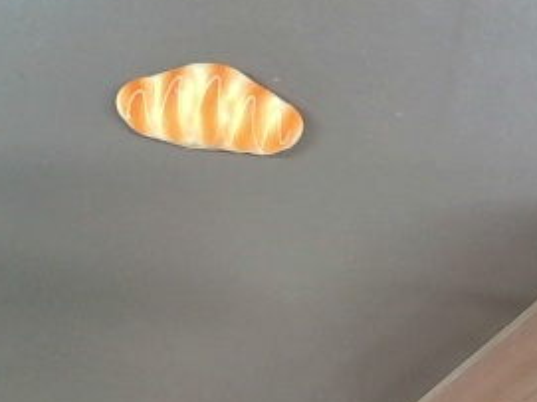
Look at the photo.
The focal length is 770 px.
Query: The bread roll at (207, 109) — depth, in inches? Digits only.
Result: 21.7
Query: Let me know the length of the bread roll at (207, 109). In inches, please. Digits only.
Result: 5.3
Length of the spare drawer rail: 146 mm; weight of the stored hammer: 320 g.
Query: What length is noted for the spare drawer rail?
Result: The spare drawer rail is noted as 146 mm long.
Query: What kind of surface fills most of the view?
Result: A plain grey surface
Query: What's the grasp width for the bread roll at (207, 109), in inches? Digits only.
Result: 2.4
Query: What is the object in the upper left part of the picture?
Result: A toy-like bread loaf
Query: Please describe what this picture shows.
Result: An orange and cream bread-shaped piece with white squiggly lines lies on a plain grey surface, with a brown area in the bottom right corner.
